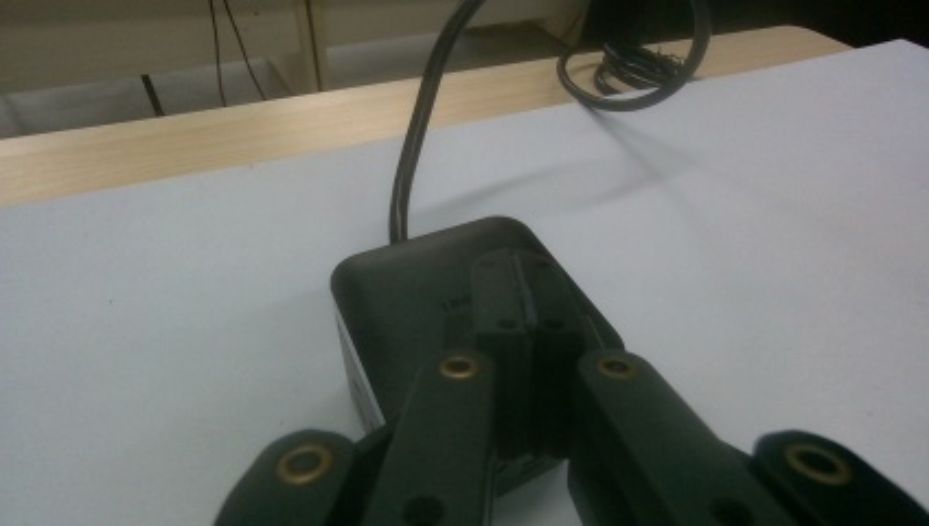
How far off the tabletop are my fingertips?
~6.5 centimetres.

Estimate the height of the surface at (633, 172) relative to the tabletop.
~0.0 centimetres.

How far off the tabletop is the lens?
~15.1 centimetres.

